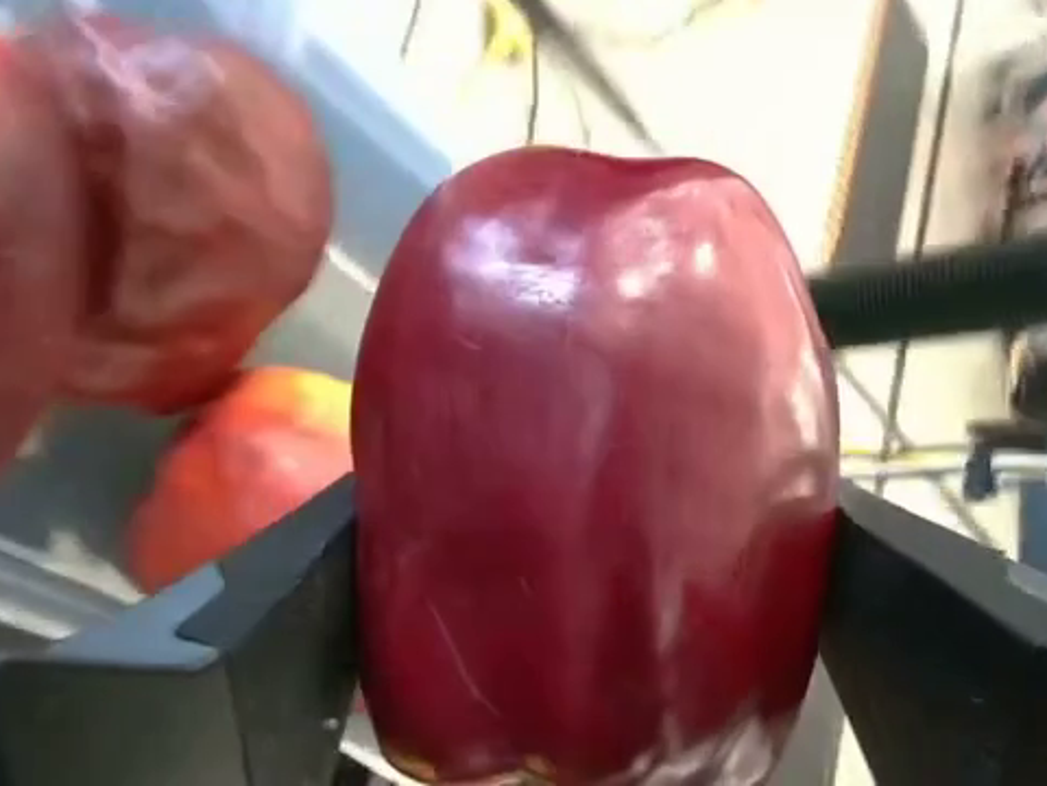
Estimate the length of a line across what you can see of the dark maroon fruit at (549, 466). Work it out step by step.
Physical span: about 5.7 cm
Opposite edges: (356, 466), (836, 466)
Span in the image = 836 - 356 = 480 px
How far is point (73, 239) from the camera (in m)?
0.114
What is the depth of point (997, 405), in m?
3.127
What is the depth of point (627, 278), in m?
0.072
